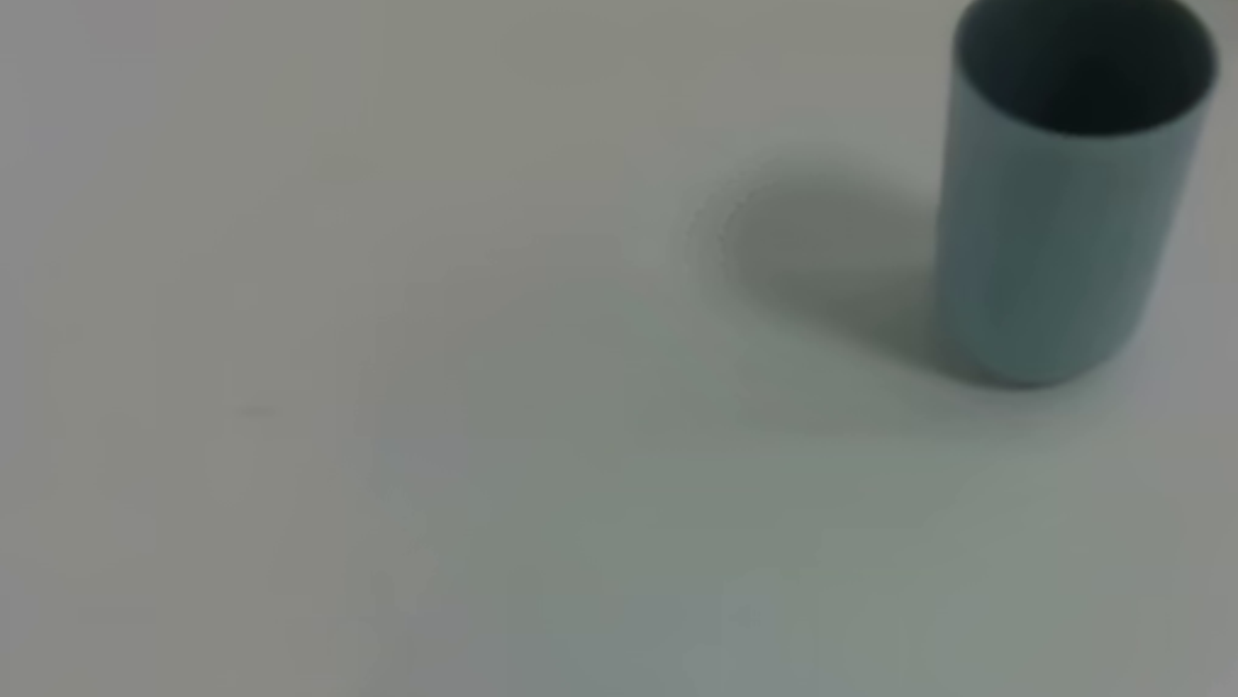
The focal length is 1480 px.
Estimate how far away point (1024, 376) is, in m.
0.424
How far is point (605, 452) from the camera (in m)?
0.410
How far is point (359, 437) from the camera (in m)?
0.413
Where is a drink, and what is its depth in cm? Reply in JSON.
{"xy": [1075, 181], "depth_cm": 36.4}
